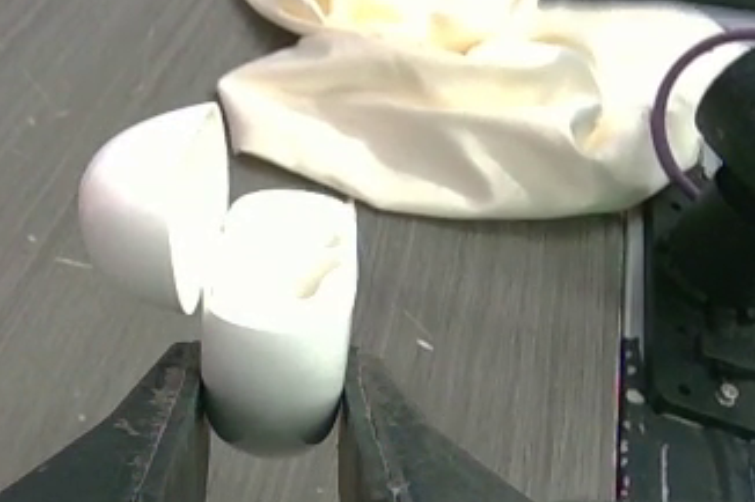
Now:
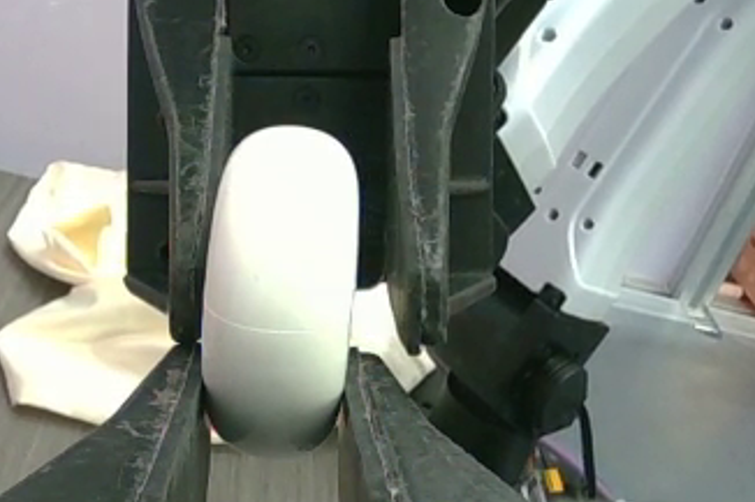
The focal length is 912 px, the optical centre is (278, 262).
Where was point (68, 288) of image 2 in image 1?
[296, 37]
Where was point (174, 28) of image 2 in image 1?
moved
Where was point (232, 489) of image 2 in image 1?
[455, 265]
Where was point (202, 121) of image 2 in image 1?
moved
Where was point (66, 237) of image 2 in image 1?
out of view
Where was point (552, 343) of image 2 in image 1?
out of view
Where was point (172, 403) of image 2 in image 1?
on the gripper
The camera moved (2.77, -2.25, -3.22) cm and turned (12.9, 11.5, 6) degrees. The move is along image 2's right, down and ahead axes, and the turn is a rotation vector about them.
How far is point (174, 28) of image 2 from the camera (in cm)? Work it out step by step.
Match in image 1: it moved, so can't triangulate
Estimated depth ≈ 18.0 cm
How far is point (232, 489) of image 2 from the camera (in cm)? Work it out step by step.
Match in image 1: (455, 265)
Lens distortion: small
Without the rotation = (455, 265) rotated by (-12.9, -11.5, -6) degrees = (282, 463)
Parallax in x = 282 - 232 = 50 px
Pixels from centre = 282 - 278 = 4 px
Depth = (focal length · move right - pixels from centre · move ahead) / parallax = (912 · 2.77 - 4 · (-3.22)) / 50 = (2526.24 - (-12.88)) / 50 = 2539.12 / 50 = 50.8 cm
